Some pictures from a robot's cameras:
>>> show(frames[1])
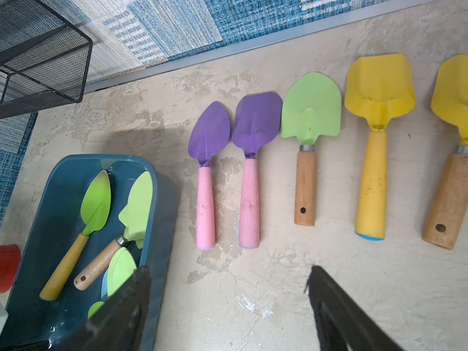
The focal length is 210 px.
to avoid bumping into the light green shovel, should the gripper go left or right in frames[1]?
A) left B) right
A
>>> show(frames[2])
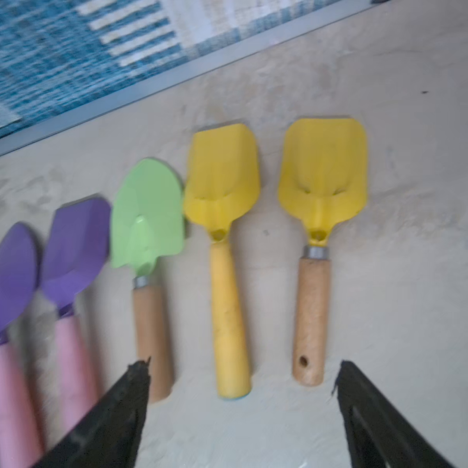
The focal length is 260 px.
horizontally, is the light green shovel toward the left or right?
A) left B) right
A
